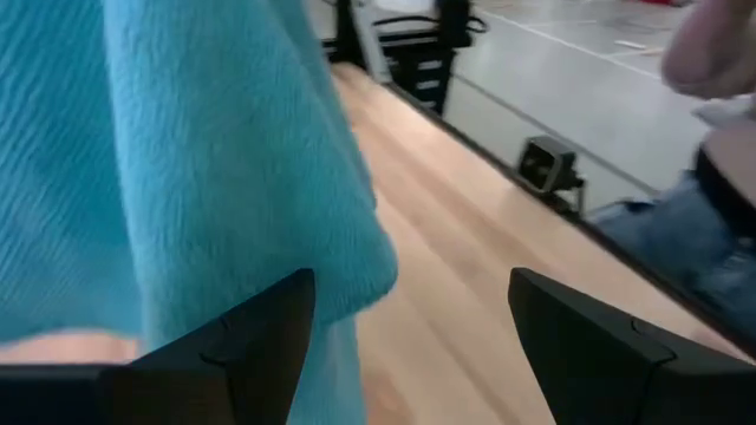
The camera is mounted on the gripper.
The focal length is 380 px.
- L/R offset to the soft pale blue cloth at pixel (184, 182): 2.2 inches to the left
- the soft pale blue cloth at pixel (184, 182) up/down offset (gripper frame): 1.3 inches up
